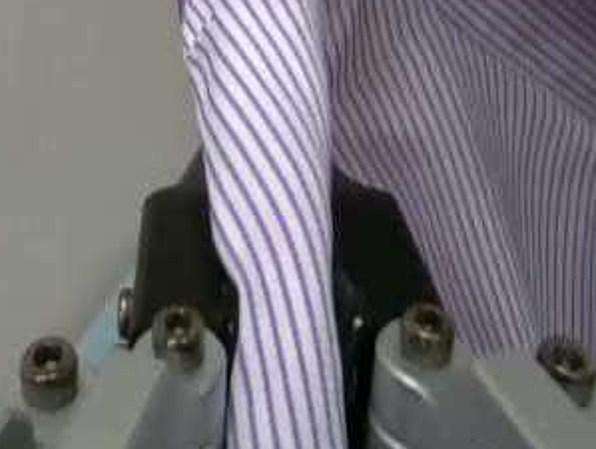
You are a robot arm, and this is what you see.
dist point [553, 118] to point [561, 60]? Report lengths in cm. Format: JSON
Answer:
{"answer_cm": 1.2}
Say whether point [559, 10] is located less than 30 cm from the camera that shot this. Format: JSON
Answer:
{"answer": true}
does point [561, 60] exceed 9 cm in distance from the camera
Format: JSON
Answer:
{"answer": true}
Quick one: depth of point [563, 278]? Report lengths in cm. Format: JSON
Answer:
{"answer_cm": 18.9}
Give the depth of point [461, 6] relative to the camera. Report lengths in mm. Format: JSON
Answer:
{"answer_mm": 175}
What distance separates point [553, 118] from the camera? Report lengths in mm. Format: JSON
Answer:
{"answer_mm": 184}
